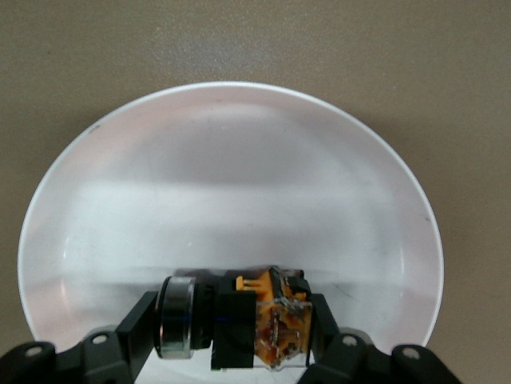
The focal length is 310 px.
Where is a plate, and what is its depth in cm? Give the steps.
Location: (215, 178)
Opposite edges: (27, 215), (435, 218)
Span in the image = sqrt((435 - 27)**2 + (218 - 215)**2) = 408 px
True span ~ 16.8 cm
Distance = focal length * true span / span in the image = 310 * 16.8 / 408 = 12.8 cm
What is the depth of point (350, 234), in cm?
14.6
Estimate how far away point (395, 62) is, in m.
0.129
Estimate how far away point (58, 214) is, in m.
0.135
